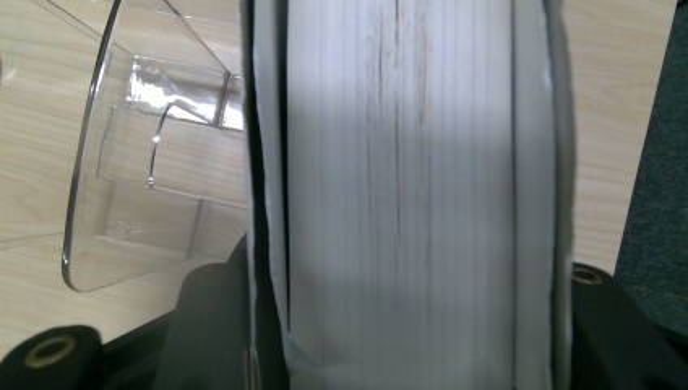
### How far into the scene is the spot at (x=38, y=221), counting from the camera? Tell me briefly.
About 26.8 centimetres from the camera.

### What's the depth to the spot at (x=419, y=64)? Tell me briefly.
Estimated at 6.0 centimetres.

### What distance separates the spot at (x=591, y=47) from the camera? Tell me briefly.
26.0 centimetres, roughly.

